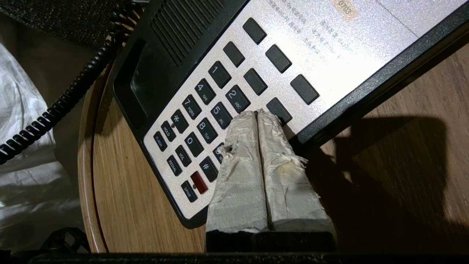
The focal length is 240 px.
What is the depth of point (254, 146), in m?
0.097
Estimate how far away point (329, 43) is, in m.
0.113
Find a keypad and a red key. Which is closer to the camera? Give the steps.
Keypad: pixel (238, 100), depth ≈ 13.9 cm
Red key: pixel (200, 186), depth ≈ 15.9 cm
Compare the depths: 13.9 < 15.9
Closer to the camera: keypad
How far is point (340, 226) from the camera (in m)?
0.157
